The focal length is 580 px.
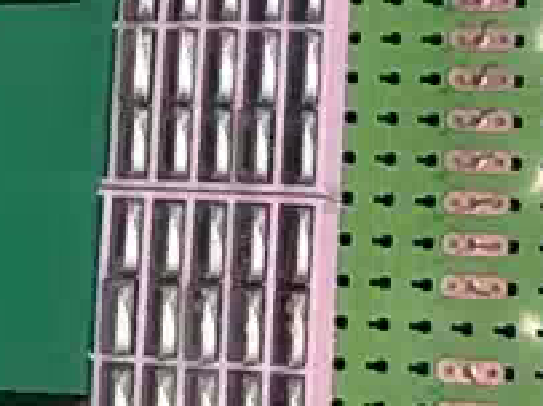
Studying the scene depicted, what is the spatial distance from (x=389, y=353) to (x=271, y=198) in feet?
0.838

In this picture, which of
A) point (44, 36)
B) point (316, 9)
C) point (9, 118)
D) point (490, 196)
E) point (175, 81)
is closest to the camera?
point (9, 118)

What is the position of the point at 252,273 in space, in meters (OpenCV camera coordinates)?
(-0.016, 0.067, 0.553)

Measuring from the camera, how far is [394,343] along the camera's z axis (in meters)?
0.671

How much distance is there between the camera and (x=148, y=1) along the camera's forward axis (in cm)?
59.1

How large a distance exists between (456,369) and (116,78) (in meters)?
0.488

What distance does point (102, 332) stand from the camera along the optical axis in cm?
58.8

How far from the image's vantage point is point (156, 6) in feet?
1.949

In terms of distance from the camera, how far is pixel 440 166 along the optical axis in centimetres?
66.8

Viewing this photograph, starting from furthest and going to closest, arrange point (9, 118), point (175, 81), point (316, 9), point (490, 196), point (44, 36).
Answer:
point (490, 196) > point (175, 81) > point (316, 9) > point (44, 36) > point (9, 118)

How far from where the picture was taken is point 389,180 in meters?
0.682

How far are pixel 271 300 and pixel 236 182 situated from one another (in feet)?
0.384

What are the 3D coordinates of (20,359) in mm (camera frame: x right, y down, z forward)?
(-197, 124, 493)

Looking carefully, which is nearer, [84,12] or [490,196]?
[84,12]

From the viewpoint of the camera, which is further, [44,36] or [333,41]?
[333,41]

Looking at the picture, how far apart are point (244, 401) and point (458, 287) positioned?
27.7cm

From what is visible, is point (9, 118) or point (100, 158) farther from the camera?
point (100, 158)

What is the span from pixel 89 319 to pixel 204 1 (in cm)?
32.9

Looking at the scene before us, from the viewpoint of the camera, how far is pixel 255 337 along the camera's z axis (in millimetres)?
556

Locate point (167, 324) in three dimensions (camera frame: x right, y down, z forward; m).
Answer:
(-0.097, 0.116, 0.574)

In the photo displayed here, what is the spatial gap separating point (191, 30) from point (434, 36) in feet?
0.968

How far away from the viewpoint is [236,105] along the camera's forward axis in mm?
570

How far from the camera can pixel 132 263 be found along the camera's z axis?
58.5 cm
